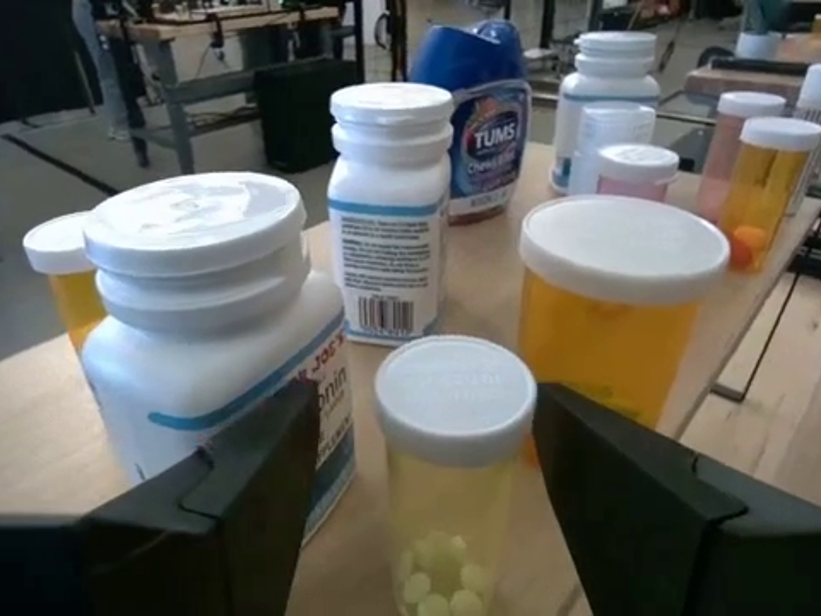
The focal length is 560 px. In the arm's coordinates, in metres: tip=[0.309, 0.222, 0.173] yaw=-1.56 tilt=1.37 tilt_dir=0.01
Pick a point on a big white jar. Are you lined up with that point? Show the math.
Big white jar: pixel (204, 325)
Going straight down, the gripper lands at: (438, 409)
Error right in the image ~ -0.038 m
Error up in the image ~ -0.013 m (measured in the arm's xy plane; from this camera angle, the point appears above the landing spot)
Image right, in the arm's axes = (cos(yaw), sin(yaw)) = (cos(-1.56), sin(-1.56)) = (0.011, -1.000)
Image up, in the arm's axes = (-sin(yaw), cos(yaw)) = (1.000, 0.011)
Move = error right * image right + error up * image up = -0.038 * (0.011, -1.000) + (-0.013) * (1.000, 0.011) = (-0.013, 0.038) m
Target = tip + move = (0.309, 0.222) + (-0.013, 0.038) = (0.296, 0.260) m
Length of the move = sqrt((-0.013)**2 + 0.038**2) = 0.040 m
Lined up (within 0.02 m)? 0.040 >= 0.02, so no
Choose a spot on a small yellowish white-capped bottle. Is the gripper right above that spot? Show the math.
Small yellowish white-capped bottle: pixel (455, 411)
Going straight down, the gripper lands at: (438, 409)
Error right in the image ~ 0.001 m
Error up in the image ~ -0.018 m
Image right, in the arm's axes = (cos(yaw), sin(yaw)) = (cos(-1.56), sin(-1.56)) = (0.011, -1.000)
Image up, in the arm's axes = (-sin(yaw), cos(yaw)) = (1.000, 0.011)
Move = error right * image right + error up * image up = 0.001 * (0.011, -1.000) + (-0.018) * (1.000, 0.011) = (-0.018, -0.001) m
Target = tip + move = (0.309, 0.222) + (-0.018, -0.001) = (0.291, 0.221) m
Length of the move = sqrt((-0.018)**2 + (-0.001)**2) = 0.018 m
Lined up (within 0.02 m)? 0.018 < 0.02, so yes
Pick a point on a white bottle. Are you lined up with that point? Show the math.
White bottle: pixel (387, 206)
Going straight down, the gripper lands at: (438, 409)
Error right in the image ~ -0.010 m
Error up in the image ~ 0.081 m
Image right, in the arm's axes = (cos(yaw), sin(yaw)) = (cos(-1.56), sin(-1.56)) = (0.011, -1.000)
Image up, in the arm's axes = (-sin(yaw), cos(yaw)) = (1.000, 0.011)
Move = error right * image right + error up * image up = -0.010 * (0.011, -1.000) + 0.081 * (1.000, 0.011) = (0.081, 0.011) m
Target = tip + move = (0.309, 0.222) + (0.081, 0.011) = (0.390, 0.233) m
Length of the move = sqrt(0.081**2 + 0.011**2) = 0.082 m
Lined up (within 0.02 m)? 0.082 >= 0.02, so no
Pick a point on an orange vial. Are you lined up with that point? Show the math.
Orange vial: pixel (623, 317)
Going straight down, the gripper lands at: (438, 409)
Error right in the image ~ 0.039 m
Error up in the image ~ 0.015 m
Image right, in the arm's axes = (cos(yaw), sin(yaw)) = (cos(-1.56), sin(-1.56)) = (0.011, -1.000)
Image up, in the arm's axes = (-sin(yaw), cos(yaw)) = (1.000, 0.011)
Move = error right * image right + error up * image up = 0.039 * (0.011, -1.000) + 0.015 * (1.000, 0.011) = (0.015, -0.039) m
Target = tip + move = (0.309, 0.222) + (0.015, -0.039) = (0.324, 0.183) m
Length of the move = sqrt(0.015**2 + (-0.039)**2) = 0.042 m
Lined up (within 0.02 m)? 0.042 >= 0.02, so no
